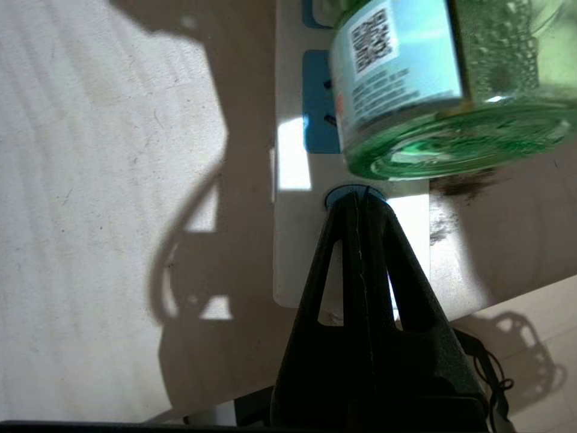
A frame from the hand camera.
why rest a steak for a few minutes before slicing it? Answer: Resting helps the meat hold onto its juices when it's cut.
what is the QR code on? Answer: The QR code is on the label of the green bottle.
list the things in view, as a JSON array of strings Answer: ["bottle", "gripper", "white strip with blue parts", "table", "black cable"]
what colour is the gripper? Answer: black
What distance is the power strip at column 294, row 240 from the camera at, in centimeters? Answer: 15.9 cm.
